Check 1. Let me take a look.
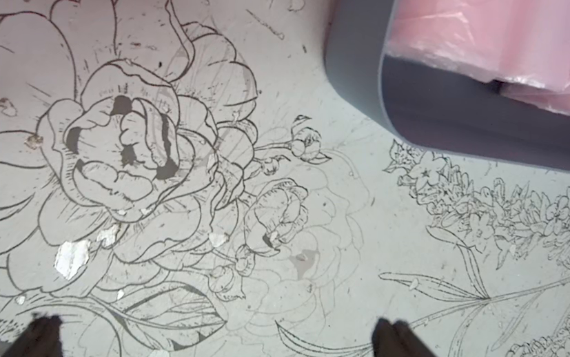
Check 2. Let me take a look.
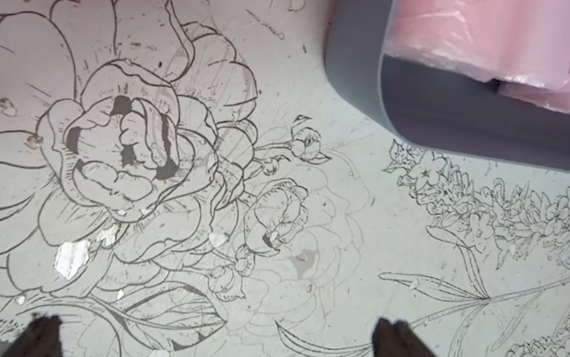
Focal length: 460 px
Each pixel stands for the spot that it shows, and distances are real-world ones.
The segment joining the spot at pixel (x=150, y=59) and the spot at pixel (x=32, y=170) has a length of 52 millimeters.
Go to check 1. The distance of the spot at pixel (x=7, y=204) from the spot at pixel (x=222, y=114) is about 79 millimeters.
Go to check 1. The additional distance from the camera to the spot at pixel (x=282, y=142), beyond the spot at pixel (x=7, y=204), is 44 millimeters.
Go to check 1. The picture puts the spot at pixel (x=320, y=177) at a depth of 204 millimeters.
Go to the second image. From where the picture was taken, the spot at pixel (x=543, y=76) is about 180 millimeters away.
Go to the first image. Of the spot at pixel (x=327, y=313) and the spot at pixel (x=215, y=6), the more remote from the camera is the spot at pixel (x=327, y=313).
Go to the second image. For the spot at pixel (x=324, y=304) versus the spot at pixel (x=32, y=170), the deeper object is the spot at pixel (x=324, y=304).
